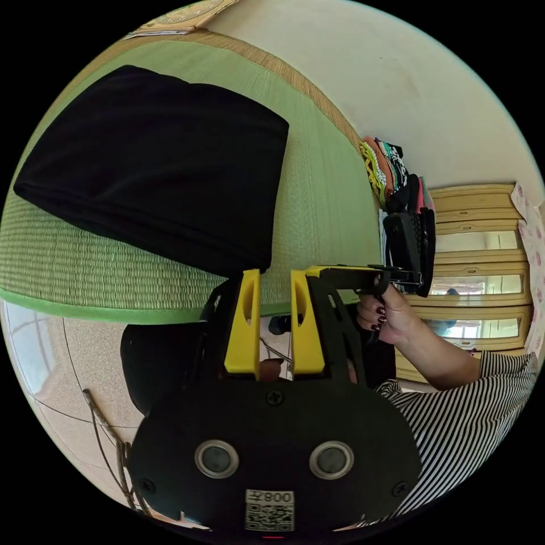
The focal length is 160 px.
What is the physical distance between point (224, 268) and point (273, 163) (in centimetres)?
19.0

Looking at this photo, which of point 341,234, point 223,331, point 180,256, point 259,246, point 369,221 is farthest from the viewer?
point 369,221

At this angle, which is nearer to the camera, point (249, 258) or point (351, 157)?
point (249, 258)

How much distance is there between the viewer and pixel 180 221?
13.7 cm

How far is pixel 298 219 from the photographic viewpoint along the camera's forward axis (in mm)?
275

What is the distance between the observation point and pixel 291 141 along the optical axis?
0.27 m

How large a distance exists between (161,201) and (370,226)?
0.70 meters

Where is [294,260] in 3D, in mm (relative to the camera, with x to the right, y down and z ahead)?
(31, -29, 258)

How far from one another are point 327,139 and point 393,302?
0.53 metres

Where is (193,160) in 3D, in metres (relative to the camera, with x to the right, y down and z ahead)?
(-0.095, -0.136, 0.141)

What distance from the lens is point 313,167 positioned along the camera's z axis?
31.9cm

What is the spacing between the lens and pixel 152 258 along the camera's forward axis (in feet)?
0.45

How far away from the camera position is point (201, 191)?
0.15 m

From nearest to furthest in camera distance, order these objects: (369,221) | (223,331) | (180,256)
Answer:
(223,331) → (180,256) → (369,221)

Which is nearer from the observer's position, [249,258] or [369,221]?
[249,258]

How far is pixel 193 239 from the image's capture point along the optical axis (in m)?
0.15

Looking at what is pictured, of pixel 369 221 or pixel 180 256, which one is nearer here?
pixel 180 256

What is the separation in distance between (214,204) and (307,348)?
0.17 meters

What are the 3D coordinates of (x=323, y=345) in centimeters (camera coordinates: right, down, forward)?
(2.3, 3.2, 7.0)

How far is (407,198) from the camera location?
1.940ft

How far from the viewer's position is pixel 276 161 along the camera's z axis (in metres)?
0.22

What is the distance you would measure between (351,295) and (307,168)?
323 mm

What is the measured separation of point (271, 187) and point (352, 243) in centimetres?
31.9
